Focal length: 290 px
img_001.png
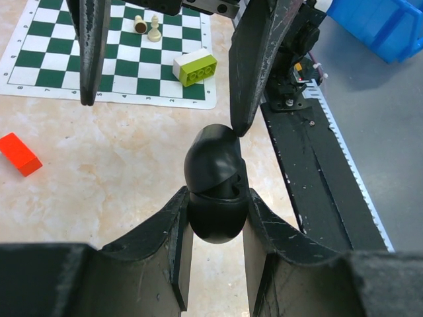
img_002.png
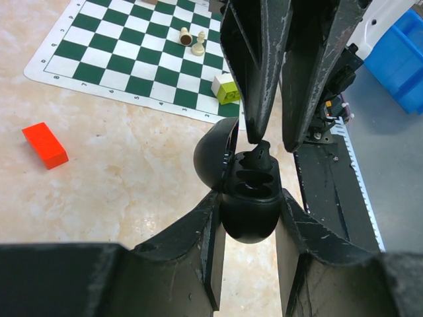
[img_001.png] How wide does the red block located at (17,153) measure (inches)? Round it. 1
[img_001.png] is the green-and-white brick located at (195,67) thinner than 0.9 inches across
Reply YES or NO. NO
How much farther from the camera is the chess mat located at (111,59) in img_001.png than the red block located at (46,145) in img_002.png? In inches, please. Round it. 6
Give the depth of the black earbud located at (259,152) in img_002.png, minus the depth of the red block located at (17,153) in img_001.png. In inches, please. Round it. -8
